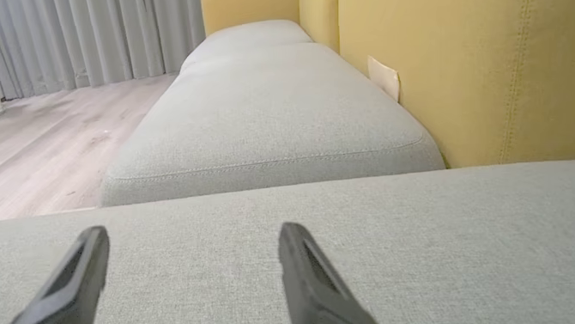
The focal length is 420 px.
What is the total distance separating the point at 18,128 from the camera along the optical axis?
254.2 cm

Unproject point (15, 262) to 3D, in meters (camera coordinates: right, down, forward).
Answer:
(-0.253, 0.093, 0.348)

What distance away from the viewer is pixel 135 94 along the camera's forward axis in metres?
3.015

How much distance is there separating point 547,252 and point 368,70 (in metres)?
0.893

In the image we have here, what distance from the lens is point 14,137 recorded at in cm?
233.0

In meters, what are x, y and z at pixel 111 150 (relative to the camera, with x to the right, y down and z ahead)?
(-0.810, -0.060, 1.860)

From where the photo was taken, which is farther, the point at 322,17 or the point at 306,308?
the point at 322,17

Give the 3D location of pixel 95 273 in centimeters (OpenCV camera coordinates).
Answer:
(-4.1, 2.4, 8.4)

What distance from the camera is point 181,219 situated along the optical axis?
41.0 centimetres

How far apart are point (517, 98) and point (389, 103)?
0.844 feet

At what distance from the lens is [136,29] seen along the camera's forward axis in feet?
11.868

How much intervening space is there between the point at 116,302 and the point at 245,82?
2.656ft

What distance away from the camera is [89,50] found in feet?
11.883

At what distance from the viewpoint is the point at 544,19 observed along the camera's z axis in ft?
1.840

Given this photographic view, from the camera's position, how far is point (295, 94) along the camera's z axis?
882 mm

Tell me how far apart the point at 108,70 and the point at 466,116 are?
3.642 m

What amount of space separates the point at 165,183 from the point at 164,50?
3361 millimetres

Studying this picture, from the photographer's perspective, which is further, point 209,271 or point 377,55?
point 377,55

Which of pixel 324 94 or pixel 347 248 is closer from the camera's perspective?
pixel 347 248

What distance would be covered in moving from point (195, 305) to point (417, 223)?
0.198 metres

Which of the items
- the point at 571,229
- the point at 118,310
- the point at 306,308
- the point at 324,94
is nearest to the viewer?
the point at 306,308

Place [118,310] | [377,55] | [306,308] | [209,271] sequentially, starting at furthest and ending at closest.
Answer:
[377,55] → [209,271] → [118,310] → [306,308]

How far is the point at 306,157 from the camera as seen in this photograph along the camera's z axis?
666mm
